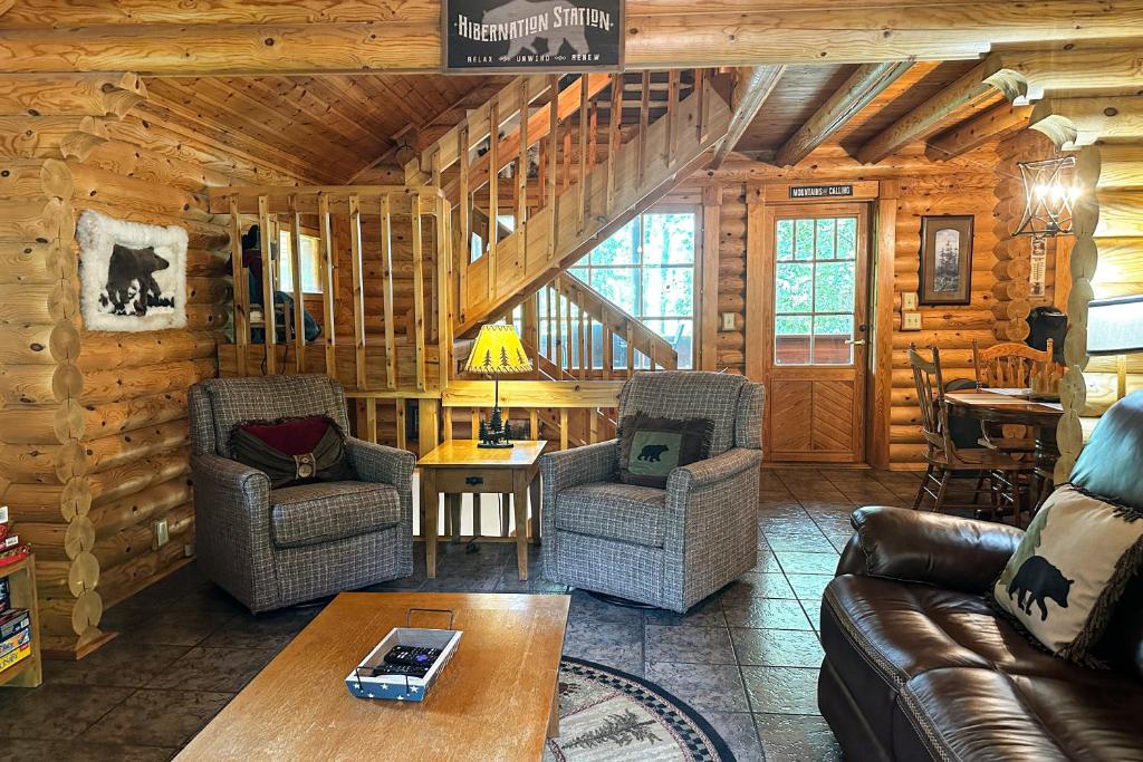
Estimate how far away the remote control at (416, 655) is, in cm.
175.2
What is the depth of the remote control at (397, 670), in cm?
169.0
